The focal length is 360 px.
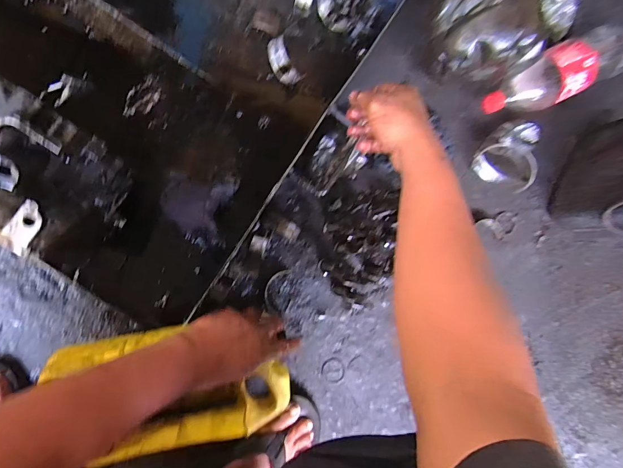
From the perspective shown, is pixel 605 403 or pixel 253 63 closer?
pixel 253 63

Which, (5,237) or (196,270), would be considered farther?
(196,270)

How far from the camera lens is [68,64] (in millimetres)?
499

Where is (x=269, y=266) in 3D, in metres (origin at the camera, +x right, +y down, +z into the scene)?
(-0.070, 0.054, 0.582)

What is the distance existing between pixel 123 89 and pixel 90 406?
1.497ft

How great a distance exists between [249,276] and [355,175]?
9.60 inches

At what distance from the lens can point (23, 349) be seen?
18.91 inches

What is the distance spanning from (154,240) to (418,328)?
395 mm

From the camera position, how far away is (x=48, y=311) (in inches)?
19.35

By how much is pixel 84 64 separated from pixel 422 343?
1.912ft

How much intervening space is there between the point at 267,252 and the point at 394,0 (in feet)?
1.547

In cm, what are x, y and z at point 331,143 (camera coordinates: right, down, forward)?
(3.0, -14.3, 57.7)

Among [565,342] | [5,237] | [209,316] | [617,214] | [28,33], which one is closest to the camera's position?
[5,237]

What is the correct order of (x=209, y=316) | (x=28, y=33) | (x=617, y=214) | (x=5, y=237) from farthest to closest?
(x=617, y=214), (x=28, y=33), (x=209, y=316), (x=5, y=237)

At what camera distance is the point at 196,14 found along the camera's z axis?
554 millimetres

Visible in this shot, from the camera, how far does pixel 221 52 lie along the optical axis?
563 millimetres

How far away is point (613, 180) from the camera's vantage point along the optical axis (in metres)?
0.606

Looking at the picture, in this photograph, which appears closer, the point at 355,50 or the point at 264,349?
the point at 264,349

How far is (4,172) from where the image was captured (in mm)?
291

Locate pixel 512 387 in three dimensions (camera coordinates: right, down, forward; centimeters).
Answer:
(12.9, 9.9, 24.4)

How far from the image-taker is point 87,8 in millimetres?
515

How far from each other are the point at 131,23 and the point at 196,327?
478 millimetres

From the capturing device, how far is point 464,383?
24.9 cm
